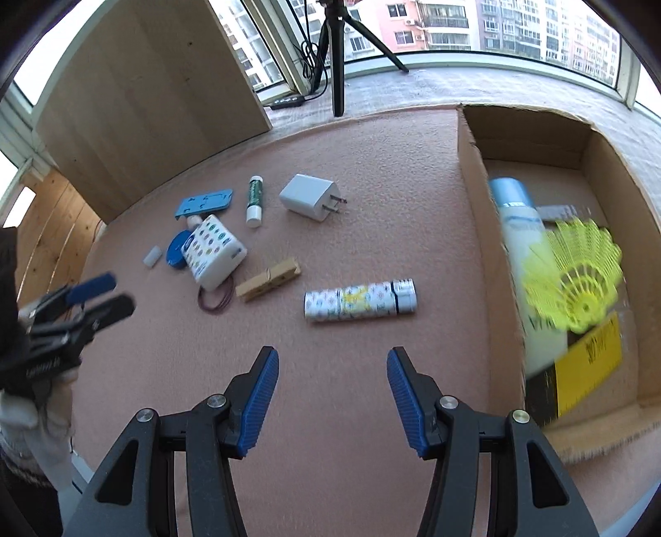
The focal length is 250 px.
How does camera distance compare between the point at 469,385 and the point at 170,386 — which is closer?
the point at 469,385

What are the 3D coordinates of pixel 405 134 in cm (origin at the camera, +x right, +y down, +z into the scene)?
(8.4, -17.3, 24.6)

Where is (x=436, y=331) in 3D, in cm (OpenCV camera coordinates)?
(7.2, 3.1, 16.3)

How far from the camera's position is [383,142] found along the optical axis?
250 millimetres

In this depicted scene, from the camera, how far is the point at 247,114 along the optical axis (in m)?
0.319

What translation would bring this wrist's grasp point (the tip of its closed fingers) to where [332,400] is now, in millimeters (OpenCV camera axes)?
(0, 44, 38)

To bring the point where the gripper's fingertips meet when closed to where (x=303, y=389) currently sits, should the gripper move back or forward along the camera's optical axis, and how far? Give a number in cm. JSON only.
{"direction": "forward", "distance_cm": 4.8}

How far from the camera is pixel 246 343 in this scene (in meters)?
0.207

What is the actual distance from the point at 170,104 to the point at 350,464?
52.9 centimetres

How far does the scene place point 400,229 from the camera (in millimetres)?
202

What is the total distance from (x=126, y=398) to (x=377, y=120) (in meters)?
0.495

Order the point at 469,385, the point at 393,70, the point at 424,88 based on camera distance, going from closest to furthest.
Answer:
1. the point at 469,385
2. the point at 424,88
3. the point at 393,70

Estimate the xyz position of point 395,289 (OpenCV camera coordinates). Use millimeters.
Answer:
(44, 2, 174)

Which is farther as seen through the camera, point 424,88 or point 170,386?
point 424,88

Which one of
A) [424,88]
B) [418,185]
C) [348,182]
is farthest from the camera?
[424,88]

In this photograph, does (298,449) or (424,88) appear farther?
(424,88)

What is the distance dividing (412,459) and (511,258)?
144mm

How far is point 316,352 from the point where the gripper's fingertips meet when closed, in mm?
58

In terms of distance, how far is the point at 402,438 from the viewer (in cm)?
14.3

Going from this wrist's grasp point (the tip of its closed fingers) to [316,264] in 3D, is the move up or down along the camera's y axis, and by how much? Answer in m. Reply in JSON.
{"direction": "up", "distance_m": 0.055}

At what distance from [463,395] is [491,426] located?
87 millimetres

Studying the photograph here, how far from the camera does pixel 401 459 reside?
0.137 metres

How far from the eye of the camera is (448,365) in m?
0.152

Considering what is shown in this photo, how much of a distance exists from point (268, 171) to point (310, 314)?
202mm

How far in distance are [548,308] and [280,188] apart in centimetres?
27.3

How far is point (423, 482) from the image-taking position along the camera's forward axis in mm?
126

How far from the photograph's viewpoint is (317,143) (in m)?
0.283
